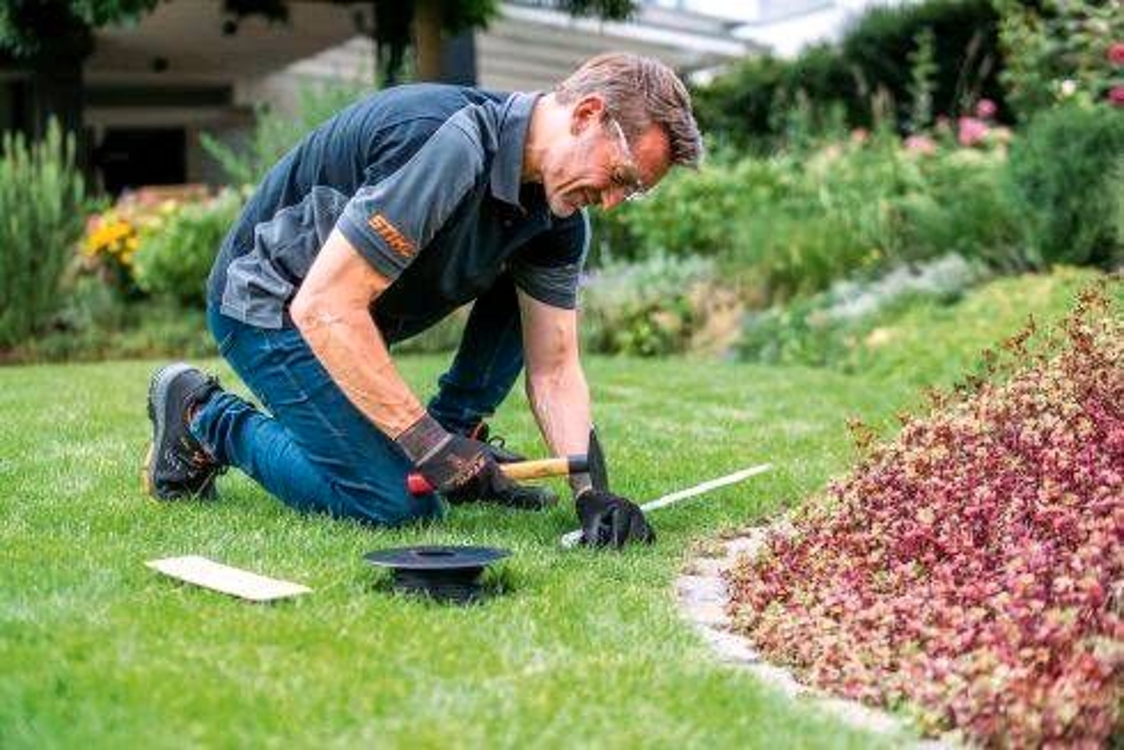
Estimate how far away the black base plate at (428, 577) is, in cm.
336.3
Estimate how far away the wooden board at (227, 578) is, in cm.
336.5
